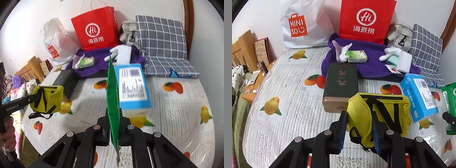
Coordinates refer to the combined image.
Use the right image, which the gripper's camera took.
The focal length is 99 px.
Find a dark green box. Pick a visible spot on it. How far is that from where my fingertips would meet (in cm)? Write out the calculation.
Where the fingertips would meet: at (358, 114), depth: about 13.1 cm
Dark green box: at (340, 86), depth: about 21.9 cm
Forward = object depth - fingertip depth = 21.9 - 13.1 = 8.8 cm
Right of the fingertips: about -3.9 cm
Down from the fingertips: about -4.0 cm
Total distance = sqrt(forward^2 + right^2 + down^2) = sqrt(8.8^2 + (-3.9)^2 + (-4.0)^2) = 10.4 cm
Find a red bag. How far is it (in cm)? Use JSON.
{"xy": [366, 17], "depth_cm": 34.3}
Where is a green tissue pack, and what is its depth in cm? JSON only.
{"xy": [356, 55], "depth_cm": 35.5}
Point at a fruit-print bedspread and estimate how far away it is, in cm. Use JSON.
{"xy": [287, 105], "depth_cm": 22.3}
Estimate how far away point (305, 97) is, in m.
0.252
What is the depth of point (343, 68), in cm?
25.4
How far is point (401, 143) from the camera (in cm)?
6.2
